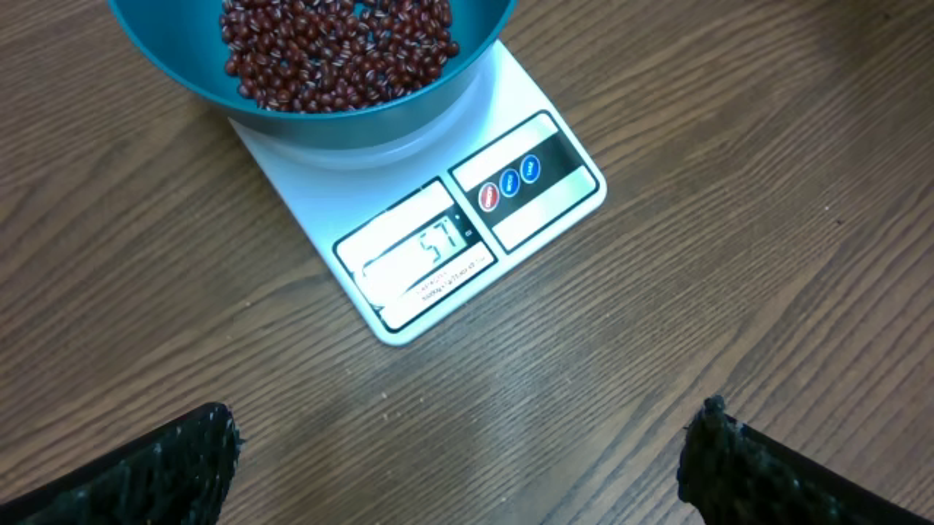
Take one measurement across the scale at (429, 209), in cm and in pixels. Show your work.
True size ≈ 15.1 cm
Edges: (311, 239), (536, 85)
Size in the image = √((536 - 311)² + (239 - 85)²) = 273 px
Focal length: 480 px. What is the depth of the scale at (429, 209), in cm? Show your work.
Depth = focal length · true size / size in the image = 480 · 15.1 / 273 = 26.5 cm
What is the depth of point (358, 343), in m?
0.251
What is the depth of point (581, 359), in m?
0.258
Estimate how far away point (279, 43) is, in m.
0.231
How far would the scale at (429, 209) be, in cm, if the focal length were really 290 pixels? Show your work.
Depth = focal length · true size / size in the image = 290 · 15.1 / 273 = 16.0 cm
